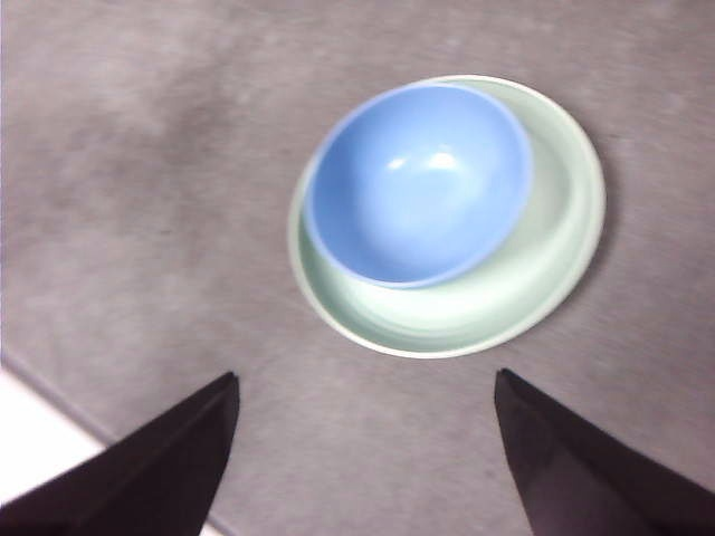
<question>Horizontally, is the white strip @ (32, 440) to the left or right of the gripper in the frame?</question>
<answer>Left.</answer>
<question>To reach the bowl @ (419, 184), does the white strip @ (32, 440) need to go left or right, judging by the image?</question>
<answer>Right.</answer>
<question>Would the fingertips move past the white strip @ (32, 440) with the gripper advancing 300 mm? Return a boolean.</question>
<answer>True</answer>
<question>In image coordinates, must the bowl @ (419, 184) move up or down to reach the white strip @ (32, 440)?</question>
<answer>Down.</answer>
